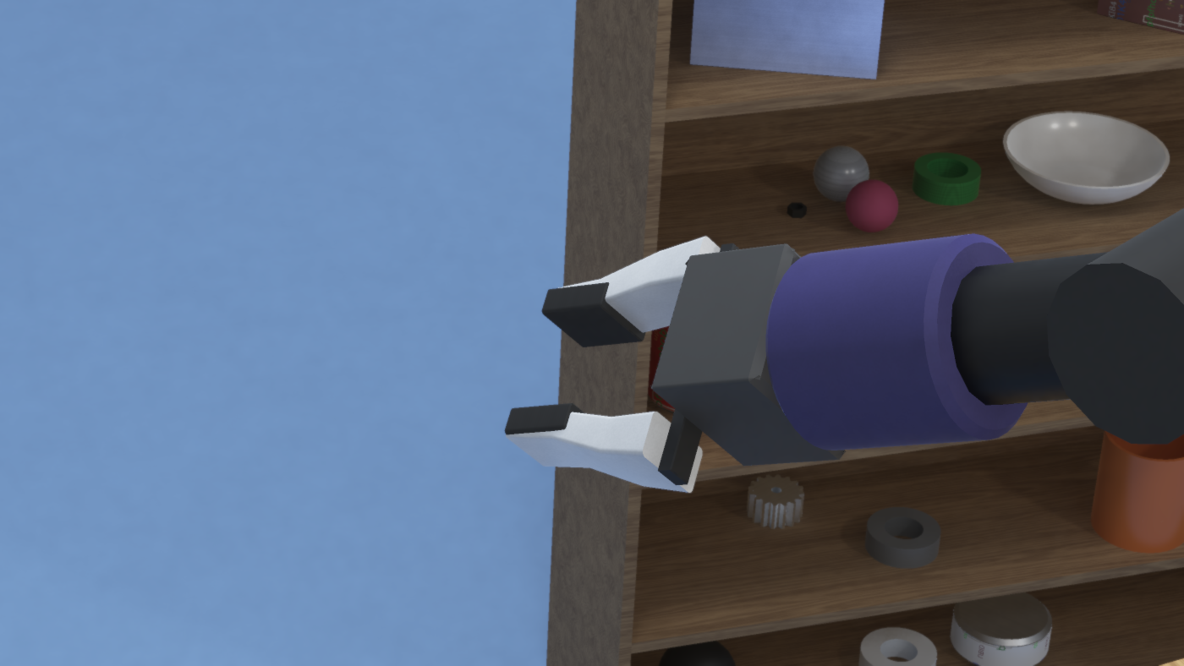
I'd like the distance from the camera to the surface at 172,619. (in centimetres) Format: JSON
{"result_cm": 258}
Is the separation between the surface at 737,558 and the camera under 500 centimetres? Format: JSON
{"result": true}
Pick the nearer of the surface at 803,242 and the surface at 1167,411. Format: JSON
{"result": "surface at 1167,411"}
Let me know the depth of the surface at 1148,453. (in centimetres) Format: JSON
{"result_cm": 248}
distance from camera to the surface at 1125,232 in centimetres? Format: JSON
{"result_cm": 226}
